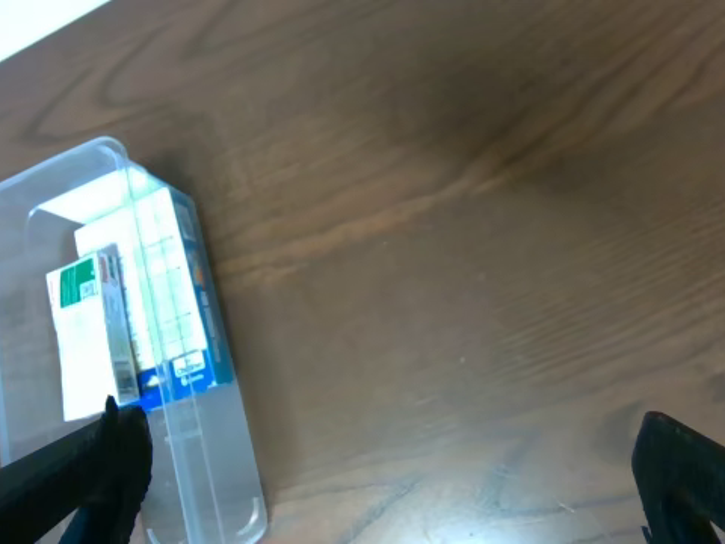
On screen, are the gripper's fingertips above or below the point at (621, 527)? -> above
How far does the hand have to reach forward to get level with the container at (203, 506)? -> 166 mm
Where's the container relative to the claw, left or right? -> left
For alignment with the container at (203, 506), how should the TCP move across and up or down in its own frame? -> 131 mm to the left, then 218 mm down
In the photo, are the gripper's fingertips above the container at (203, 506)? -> yes
